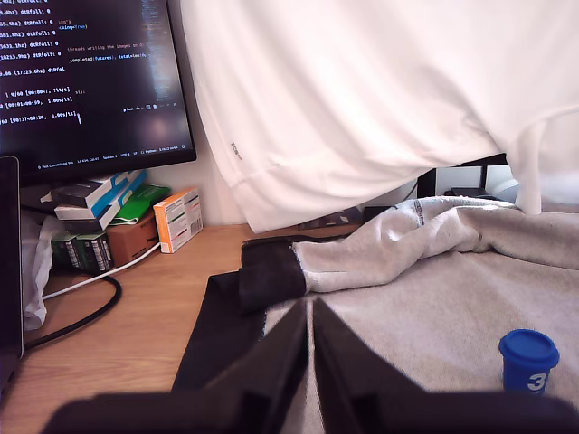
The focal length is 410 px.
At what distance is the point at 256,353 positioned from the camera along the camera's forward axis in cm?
9.4

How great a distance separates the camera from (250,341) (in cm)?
40.0

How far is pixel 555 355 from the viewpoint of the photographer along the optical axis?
29.3cm

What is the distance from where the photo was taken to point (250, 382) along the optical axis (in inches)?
3.22

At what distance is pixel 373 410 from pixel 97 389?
382 mm

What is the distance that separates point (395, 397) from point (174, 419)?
3.0cm

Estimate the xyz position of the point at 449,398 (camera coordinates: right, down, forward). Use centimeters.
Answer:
(2.1, 2.5, 5.6)

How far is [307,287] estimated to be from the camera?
0.466 metres

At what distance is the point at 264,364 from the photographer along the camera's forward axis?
89mm

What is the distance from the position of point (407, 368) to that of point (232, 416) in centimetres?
33.9

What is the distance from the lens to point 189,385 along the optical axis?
0.350 m

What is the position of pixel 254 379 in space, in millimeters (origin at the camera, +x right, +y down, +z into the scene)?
(-8, 33, 83)

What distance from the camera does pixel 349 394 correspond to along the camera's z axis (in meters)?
0.077

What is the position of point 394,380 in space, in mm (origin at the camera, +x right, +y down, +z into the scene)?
(20, 33, 81)

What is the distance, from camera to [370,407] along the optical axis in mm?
61
